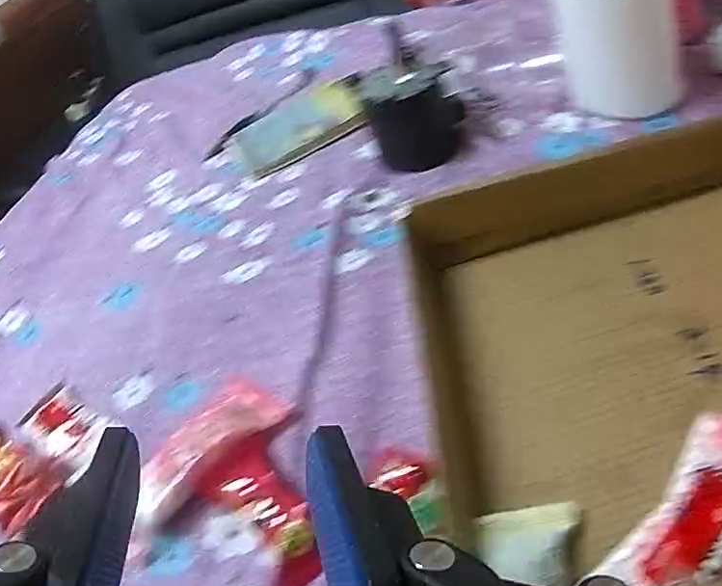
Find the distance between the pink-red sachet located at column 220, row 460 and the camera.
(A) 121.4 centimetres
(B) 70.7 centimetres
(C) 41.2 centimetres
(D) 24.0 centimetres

D

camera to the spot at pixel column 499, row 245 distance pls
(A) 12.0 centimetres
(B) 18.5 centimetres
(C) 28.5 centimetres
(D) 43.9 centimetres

C

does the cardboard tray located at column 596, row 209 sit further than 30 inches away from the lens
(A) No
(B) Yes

A

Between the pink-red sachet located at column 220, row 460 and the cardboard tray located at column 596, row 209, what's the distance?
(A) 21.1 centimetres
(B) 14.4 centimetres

A

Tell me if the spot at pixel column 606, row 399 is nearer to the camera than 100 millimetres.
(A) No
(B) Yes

A

